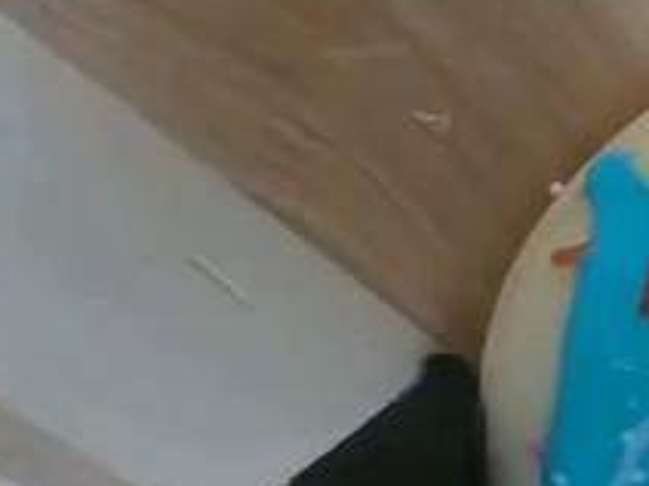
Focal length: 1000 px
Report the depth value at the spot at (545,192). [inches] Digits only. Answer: 4.0
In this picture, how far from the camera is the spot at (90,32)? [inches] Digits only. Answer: 3.9
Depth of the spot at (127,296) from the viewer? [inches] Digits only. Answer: 4.3
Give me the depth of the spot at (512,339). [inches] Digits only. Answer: 3.6
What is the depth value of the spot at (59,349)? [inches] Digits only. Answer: 4.5
